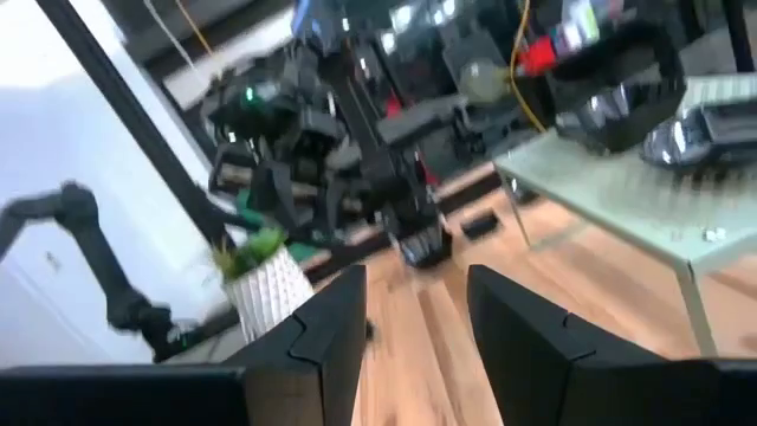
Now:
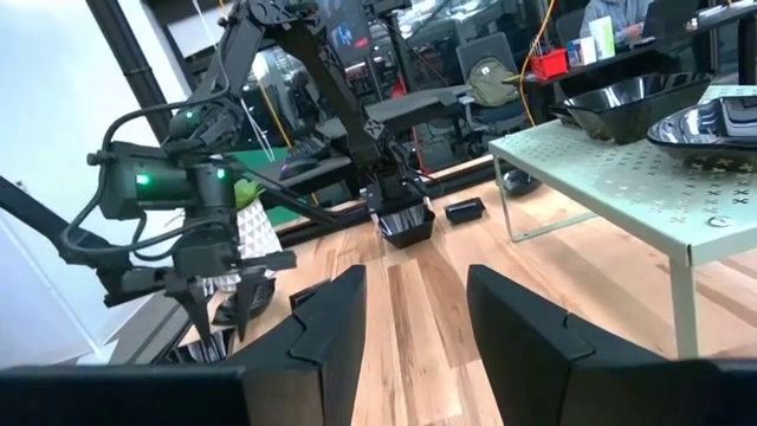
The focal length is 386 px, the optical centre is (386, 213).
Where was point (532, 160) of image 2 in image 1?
[537, 178]
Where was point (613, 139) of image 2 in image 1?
[608, 151]
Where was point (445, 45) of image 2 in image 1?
[430, 50]
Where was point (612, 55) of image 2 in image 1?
[596, 34]
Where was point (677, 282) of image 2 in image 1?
[685, 291]
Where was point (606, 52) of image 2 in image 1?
[590, 32]
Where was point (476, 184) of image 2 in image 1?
[485, 193]
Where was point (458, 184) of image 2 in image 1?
[468, 195]
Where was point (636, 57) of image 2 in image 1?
[622, 34]
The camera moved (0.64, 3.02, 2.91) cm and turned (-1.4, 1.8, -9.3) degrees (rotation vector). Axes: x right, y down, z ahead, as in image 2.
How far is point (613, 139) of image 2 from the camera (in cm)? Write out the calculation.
Match in image 1: (608, 151)
Lens distortion: small
Corrected for the turn = (608, 151) rotated by (1.4, -1.8, 9.3) degrees = (601, 178)
Parallax in y = 178 - 139 = 39 px
Pixels from centre = 178 - 213 = -35 px
Depth = (focal length * move down - pixels from centre * move ahead) / parallax = (386 * 3.02 - (-35) * 2.91) / 39 = (1165.72 - (-101.85)) / 39 = 1267.57 / 39 = 32.5 cm
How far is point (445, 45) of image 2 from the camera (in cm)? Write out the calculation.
Match in image 1: (430, 50)
Lens distortion: small
Corrected for the turn = (430, 50) rotated by (1.4, -1.8, 9.3) degrees = (445, 48)
Parallax in y = 48 - 45 = 3 px, too small to triangulate
Estimated depth ≈ 337.4 cm
